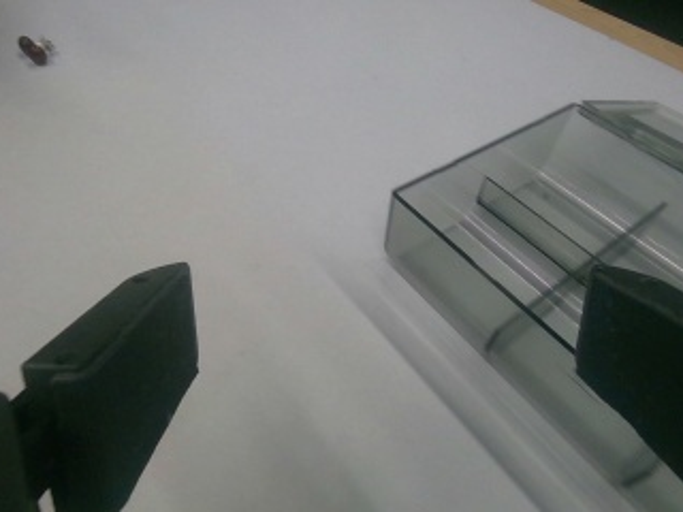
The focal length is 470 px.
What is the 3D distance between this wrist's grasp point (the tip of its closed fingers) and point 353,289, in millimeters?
92

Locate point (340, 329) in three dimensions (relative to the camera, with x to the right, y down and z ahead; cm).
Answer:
(0.0, 3.0, 19.1)

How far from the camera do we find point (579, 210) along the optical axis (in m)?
0.243

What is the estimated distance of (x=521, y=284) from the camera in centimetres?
21.0

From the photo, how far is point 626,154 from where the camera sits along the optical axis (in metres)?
0.223

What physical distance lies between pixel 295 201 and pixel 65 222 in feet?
0.362

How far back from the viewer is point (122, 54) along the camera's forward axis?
32.2cm

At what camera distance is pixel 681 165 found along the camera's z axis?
210mm

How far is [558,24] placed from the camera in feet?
1.312

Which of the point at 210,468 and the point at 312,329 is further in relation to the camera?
the point at 312,329

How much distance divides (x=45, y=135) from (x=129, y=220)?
0.299ft

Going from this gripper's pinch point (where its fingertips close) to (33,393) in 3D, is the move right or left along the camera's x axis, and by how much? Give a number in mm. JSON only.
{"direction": "left", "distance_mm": 47}

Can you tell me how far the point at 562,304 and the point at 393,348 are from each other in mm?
78

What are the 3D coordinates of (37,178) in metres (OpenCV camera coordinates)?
(-0.157, -0.040, 0.235)

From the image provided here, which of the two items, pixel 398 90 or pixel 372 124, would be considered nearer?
pixel 372 124

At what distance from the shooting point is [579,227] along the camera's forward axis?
0.237 m

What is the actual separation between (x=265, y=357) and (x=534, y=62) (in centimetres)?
30.8

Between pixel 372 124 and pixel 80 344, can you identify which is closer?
pixel 80 344

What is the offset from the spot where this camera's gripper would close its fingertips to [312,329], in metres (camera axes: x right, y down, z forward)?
(-0.019, 0.024, 0.077)

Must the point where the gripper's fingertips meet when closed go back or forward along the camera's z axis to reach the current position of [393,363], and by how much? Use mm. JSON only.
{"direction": "forward", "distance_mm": 70}

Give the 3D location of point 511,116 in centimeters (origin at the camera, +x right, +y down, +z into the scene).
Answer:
(11.0, -9.1, 30.3)

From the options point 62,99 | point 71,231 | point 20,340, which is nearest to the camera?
point 20,340

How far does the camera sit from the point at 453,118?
29.6 cm

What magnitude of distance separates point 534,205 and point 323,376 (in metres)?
0.148

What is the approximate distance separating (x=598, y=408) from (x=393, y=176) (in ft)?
0.503

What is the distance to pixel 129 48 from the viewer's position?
32.8 cm

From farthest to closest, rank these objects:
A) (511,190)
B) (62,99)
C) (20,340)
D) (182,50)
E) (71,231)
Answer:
(182,50) → (62,99) → (511,190) → (71,231) → (20,340)
